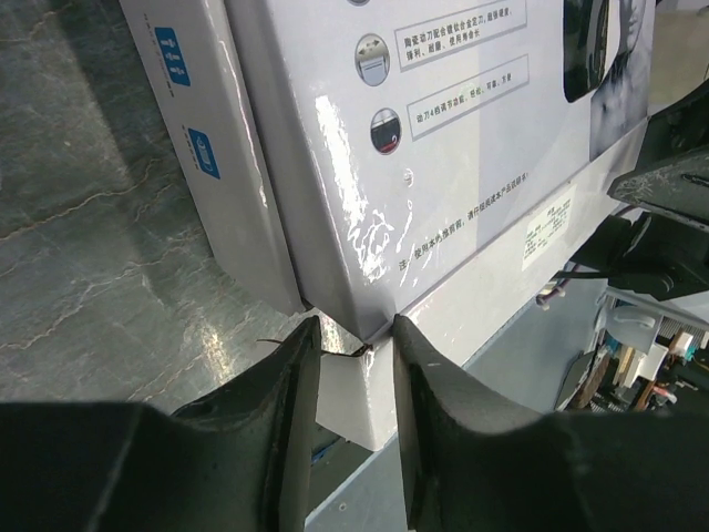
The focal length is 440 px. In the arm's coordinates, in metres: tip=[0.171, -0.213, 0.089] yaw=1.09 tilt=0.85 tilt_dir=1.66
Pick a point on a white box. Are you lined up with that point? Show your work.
White box: at (443, 167)
Where the gripper would land if lowered straight down: (356, 322)
Gap right in the picture ≈ 0.038 m
Gap up in the picture ≈ 0.047 m
Picture right, in the arm's axes = (cos(yaw), sin(yaw)) = (cos(1.09), sin(1.09)) = (0.462, 0.887)
Picture up, in the arm's axes = (-sin(yaw), cos(yaw)) = (-0.887, 0.462)
Move = gap right × picture right + gap up × picture up = 0.038 × (0.462, 0.887) + 0.047 × (-0.887, 0.462) = (-0.024, 0.055) m
New position = tip + move = (0.171, -0.213) + (-0.024, 0.055) = (0.147, -0.158) m
Distance to move = √((-0.024)² + 0.055²) = 0.060 m
Lined up (within 0.02 m)? 0.060 ≥ 0.02, so no
